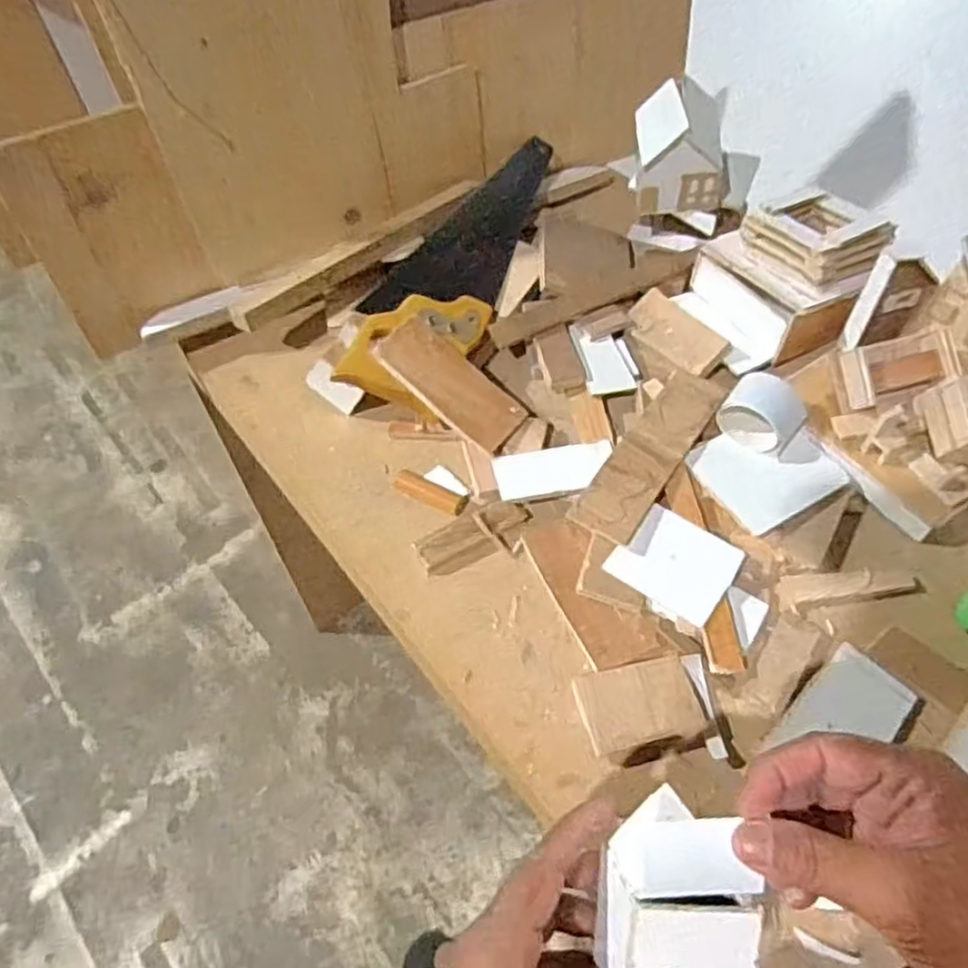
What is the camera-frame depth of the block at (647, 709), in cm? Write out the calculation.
Edges: (583, 726), (692, 684)
Actual span across the line of sight ≈ 8.0 cm
Span in the image = √((692 - 583)² + (726 - 684)²) = 117 px
Focal length ≈ 710 px
Depth = focal length × actual span / span in the image = 710 × 8.0 / 117 = 48.5 cm
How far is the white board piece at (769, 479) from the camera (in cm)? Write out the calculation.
Edges: (687, 459), (850, 482)
Actual span across the line of sight ≈ 13.6 cm
Span in the image = √((850 - 687)² + (482 - 459)²) = 165 px
Depth = focal length × actual span / span in the image = 710 × 13.6 / 165 = 58.5 cm
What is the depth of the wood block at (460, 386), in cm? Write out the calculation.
Edges: (391, 332), (509, 439)
Actual span across the line of sight ≈ 13.8 cm
Span in the image = √((509 - 391)² + (439 - 332)²) = 159 px
Depth = focal length × actual span / span in the image = 710 × 13.8 / 159 = 61.6 cm
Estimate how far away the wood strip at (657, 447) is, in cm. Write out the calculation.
Edges: (702, 378), (592, 533)
Actual span across the line of sight ≈ 15.9 cm
Span in the image = √((702 - 592)² + (533 - 378)²) = 190 px
Depth = focal length × actual span / span in the image = 710 × 15.9 / 190 = 59.4 cm
